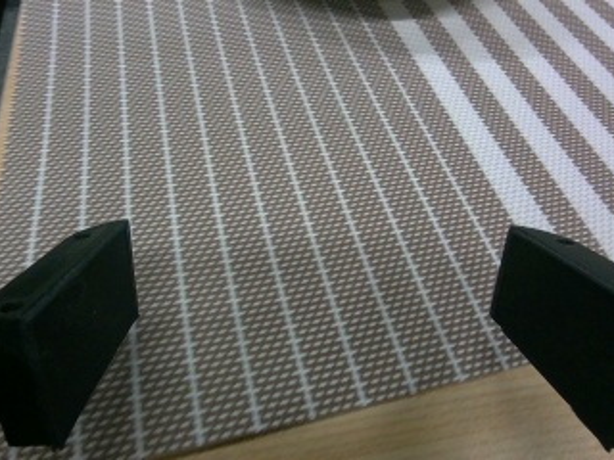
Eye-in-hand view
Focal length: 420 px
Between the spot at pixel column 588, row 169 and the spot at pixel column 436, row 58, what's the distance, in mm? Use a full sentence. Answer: The spot at pixel column 588, row 169 and the spot at pixel column 436, row 58 are 71 millimeters apart.
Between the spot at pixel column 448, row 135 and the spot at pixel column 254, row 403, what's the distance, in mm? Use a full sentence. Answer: The spot at pixel column 448, row 135 and the spot at pixel column 254, row 403 are 112 millimeters apart.
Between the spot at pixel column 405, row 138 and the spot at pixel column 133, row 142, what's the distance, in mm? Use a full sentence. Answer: The spot at pixel column 405, row 138 and the spot at pixel column 133, row 142 are 94 millimeters apart.
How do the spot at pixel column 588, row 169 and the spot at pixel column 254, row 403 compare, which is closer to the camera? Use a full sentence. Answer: In the comparison between the spot at pixel column 588, row 169 and the spot at pixel column 254, row 403, the closer to the camera is the spot at pixel column 254, row 403.
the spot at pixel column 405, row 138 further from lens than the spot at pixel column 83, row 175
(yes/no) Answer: Yes.
